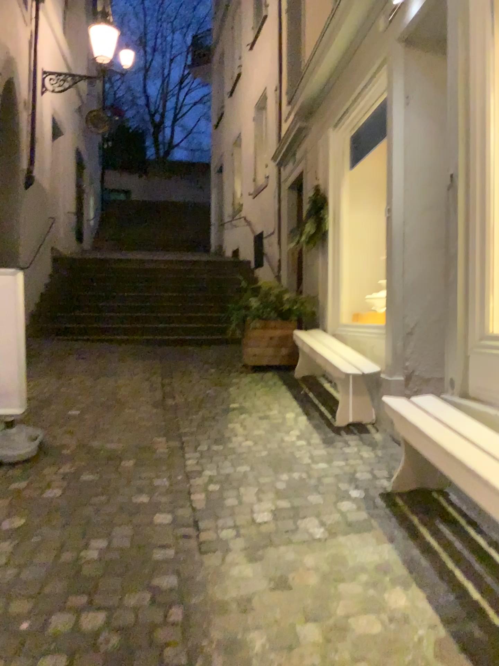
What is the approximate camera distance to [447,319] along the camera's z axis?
2.99m

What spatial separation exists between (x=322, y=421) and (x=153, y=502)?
1.65 m

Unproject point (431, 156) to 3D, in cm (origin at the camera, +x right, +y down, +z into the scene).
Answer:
(124, -115, 375)

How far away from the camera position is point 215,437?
3818 mm

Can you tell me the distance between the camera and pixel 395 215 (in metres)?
3.84

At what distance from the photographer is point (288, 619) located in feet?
6.28

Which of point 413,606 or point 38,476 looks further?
point 38,476

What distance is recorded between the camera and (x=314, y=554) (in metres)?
2.31

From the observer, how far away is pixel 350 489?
9.51 ft

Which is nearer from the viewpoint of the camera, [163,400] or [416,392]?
[416,392]

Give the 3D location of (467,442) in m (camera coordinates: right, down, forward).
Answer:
(0.85, 0.45, 2.14)

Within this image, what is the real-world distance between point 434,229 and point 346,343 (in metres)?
1.39

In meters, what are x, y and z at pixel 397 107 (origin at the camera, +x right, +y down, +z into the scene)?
(1.00, -1.46, 3.68)

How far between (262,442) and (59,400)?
184 cm

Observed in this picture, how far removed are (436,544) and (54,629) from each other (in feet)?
5.00

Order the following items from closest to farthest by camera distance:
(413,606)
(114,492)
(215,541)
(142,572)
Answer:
(413,606) < (142,572) < (215,541) < (114,492)

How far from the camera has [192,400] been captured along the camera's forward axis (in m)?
4.72

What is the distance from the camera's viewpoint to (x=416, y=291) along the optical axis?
375 cm

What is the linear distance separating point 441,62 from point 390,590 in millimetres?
3260

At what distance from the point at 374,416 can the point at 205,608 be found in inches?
88.8

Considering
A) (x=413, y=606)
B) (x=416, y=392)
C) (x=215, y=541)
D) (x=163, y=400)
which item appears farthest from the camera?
(x=163, y=400)

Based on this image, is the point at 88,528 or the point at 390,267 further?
the point at 390,267

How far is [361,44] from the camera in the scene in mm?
4340
